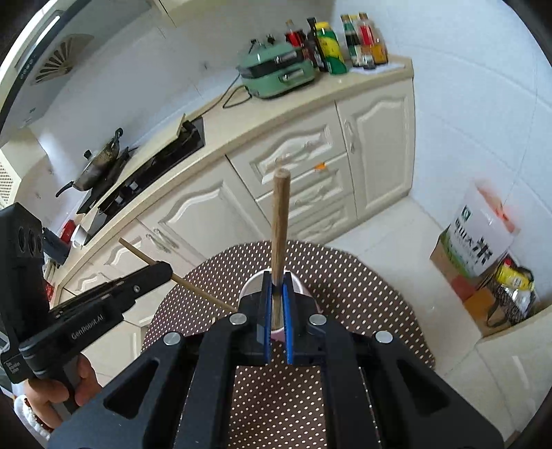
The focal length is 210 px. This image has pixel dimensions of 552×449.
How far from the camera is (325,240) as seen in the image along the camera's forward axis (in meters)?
1.123

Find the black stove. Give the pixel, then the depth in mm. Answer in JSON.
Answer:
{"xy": [145, 173], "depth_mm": 701}

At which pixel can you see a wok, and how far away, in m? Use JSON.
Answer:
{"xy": [100, 162], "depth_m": 0.647}

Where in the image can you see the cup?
(255, 283)

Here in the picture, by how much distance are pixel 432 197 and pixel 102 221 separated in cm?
162.7

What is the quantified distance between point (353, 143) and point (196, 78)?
2.731 feet

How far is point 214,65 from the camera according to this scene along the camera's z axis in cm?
81.8

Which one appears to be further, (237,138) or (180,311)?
(237,138)

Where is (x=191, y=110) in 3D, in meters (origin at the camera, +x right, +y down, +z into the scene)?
(-0.444, -0.614, 0.950)

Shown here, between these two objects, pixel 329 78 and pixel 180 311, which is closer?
pixel 180 311

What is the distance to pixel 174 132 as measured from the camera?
668 millimetres

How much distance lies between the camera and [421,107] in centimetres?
64.1

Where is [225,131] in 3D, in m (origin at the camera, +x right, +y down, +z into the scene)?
(-0.169, -0.316, 0.656)

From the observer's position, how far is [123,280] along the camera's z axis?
0.124 meters

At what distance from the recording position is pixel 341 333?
0.066m

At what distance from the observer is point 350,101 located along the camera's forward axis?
0.605m

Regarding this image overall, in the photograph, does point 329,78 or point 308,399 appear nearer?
point 308,399

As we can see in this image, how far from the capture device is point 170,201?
2.182ft

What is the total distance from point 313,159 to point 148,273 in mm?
701

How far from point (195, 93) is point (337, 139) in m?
0.767
